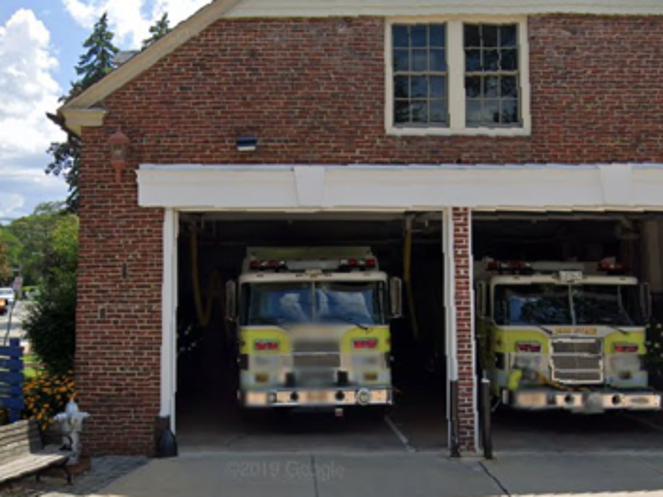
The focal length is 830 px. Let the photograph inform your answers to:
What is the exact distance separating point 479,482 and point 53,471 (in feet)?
15.9

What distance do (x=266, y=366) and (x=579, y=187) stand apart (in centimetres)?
498

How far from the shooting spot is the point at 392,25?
1143 cm

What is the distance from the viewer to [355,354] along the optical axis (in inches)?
474

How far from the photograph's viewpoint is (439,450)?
36.5 ft

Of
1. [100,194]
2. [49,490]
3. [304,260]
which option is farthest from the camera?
[304,260]

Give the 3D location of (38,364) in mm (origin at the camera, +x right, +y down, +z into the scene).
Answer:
(-4632, 1815, 13053)

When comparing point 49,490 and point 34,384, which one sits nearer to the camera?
point 49,490

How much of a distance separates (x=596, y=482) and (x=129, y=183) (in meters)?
6.80

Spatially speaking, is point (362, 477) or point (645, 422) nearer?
point (362, 477)

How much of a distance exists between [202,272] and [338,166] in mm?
8350

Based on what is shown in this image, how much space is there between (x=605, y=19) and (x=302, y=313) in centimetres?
601

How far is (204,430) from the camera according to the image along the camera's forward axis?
41.9 feet

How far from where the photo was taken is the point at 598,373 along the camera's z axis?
12.3m

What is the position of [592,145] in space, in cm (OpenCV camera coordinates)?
(354, -141, 1126)

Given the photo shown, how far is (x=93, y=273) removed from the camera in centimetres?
1080

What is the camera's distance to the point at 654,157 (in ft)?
37.1

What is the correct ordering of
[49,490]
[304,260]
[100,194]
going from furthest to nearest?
1. [304,260]
2. [100,194]
3. [49,490]

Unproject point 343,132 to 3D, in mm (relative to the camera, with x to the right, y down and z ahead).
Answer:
(161, -1577, 11105)

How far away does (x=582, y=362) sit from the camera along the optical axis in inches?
483

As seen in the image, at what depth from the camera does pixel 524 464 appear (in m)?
10.5

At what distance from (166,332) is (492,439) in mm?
4725

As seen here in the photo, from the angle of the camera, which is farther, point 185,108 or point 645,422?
point 645,422
